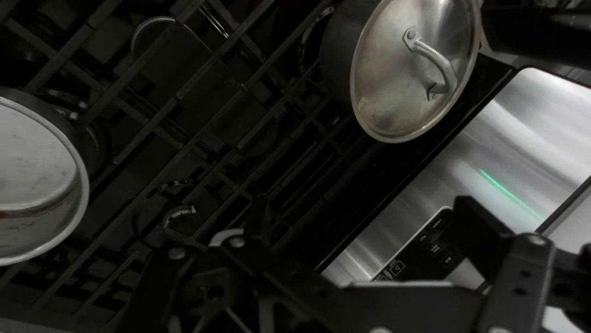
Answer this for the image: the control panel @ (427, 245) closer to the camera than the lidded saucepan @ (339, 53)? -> no
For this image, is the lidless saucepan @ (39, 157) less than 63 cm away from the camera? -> yes
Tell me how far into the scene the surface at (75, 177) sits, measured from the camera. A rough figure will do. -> approx. 34 cm
